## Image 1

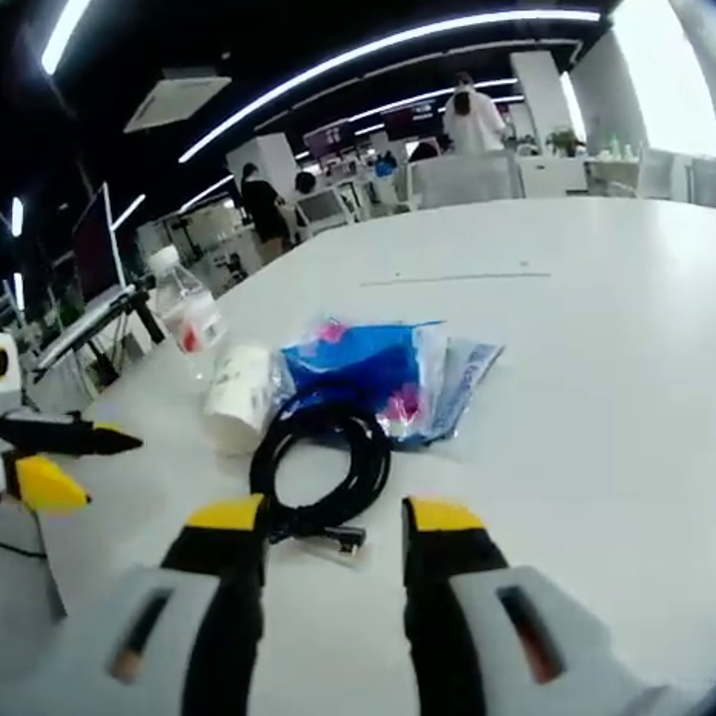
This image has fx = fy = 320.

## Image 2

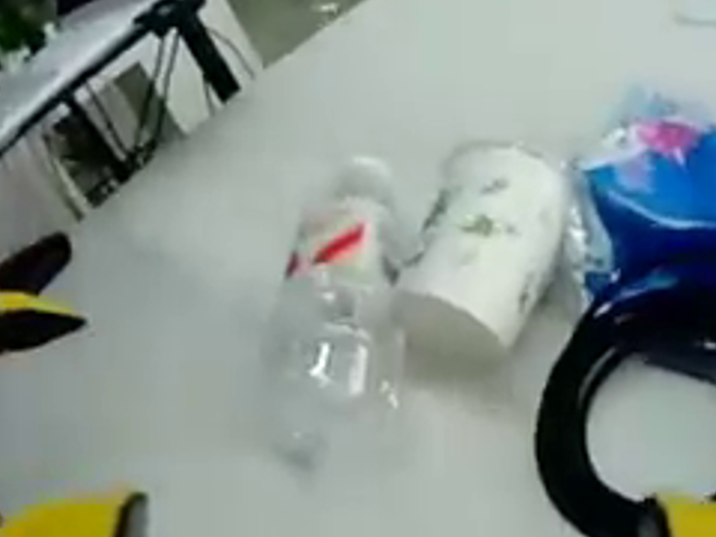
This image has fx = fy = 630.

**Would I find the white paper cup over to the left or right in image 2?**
right

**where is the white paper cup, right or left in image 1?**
left

